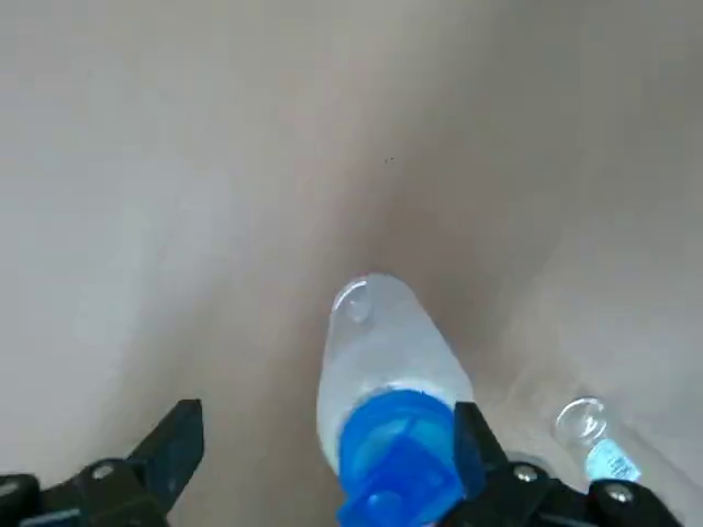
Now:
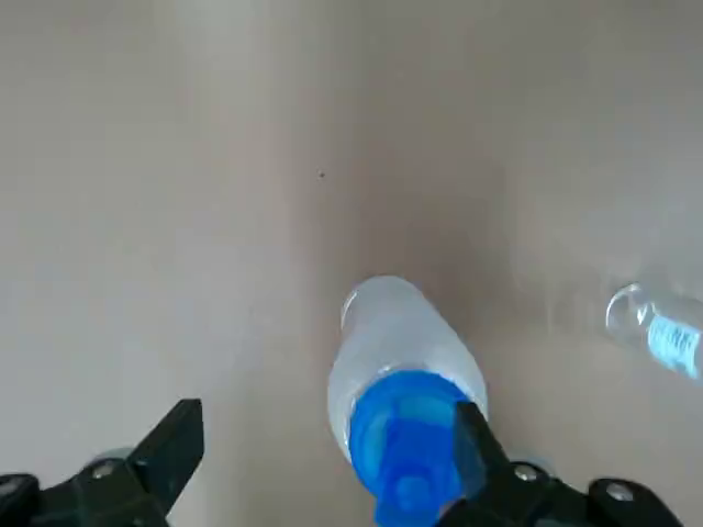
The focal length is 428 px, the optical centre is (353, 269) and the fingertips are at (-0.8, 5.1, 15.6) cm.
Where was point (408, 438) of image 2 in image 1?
[398, 456]
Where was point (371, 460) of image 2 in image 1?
[363, 468]
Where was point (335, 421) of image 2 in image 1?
[325, 425]
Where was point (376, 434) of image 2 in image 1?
[369, 447]
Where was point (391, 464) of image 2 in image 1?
[375, 476]
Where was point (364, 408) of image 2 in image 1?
[360, 419]
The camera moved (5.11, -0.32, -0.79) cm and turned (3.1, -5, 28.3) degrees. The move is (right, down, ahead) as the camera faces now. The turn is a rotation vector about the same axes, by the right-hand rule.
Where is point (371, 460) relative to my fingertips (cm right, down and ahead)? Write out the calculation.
Match in image 1: (363, 468)
Lens distortion: small
With the camera's turn undone = (363, 468) rotated by (-3.1, 5, -28.3) degrees = (503, 460)
Parallax in x = 503 - 371 = 132 px
Pixels from centre = 503 - 353 = 150 px
Depth = (focal length · move right - pixels from centre · move ahead) / parallax = (428 · 5.11 - 150 · (-0.79)) / 132 = (2187.08 - (-118.5)) / 132 = 2305.58 / 132 = 17.5 cm
Right of the camera = (x - centre x) · depth / focal length = (371 - 353) · 17.5 / 428 = 0.7 cm
Down from the camera = (y - centre y) · depth / focal length = (460 - 269) · 17.5 / 428 = 7.8 cm
Offset = (right, down, depth) - fingertips = (0.7, 7.8, 17.5) - (-0.8, 5.1, 15.6) = (1.5, 2.7, 1.9) cm
Would closing now pinch that exact spot? no
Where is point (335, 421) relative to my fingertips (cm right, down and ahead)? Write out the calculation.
Match in image 1: (325, 425)
Lens distortion: small
With the camera's turn undone = (325, 425) rotated by (-3.1, 5, -28.3) degrees = (446, 437)
Parallax in x = 446 - 335 = 111 px
Pixels from centre = 446 - 353 = 93 px
Depth = (focal length · move right - pixels from centre · move ahead) / parallax = (428 · 5.11 - 93 · (-0.79)) / 111 = (2187.08 - (-73.47)) / 111 = 2260.55 / 111 = 20.4 cm
Right of the camera = (x - centre x) · depth / focal length = (335 - 353) · 20.4 / 428 = -0.9 cm
Down from the camera = (y - centre y) · depth / focal length = (421 - 269) · 20.4 / 428 = 7.2 cm
Offset = (right, down, depth) - fingertips = (-0.9, 7.2, 20.4) - (-0.8, 5.1, 15.6) = (-0.1, 2.1, 4.8) cm
Would closing now pinch that exact spot? no
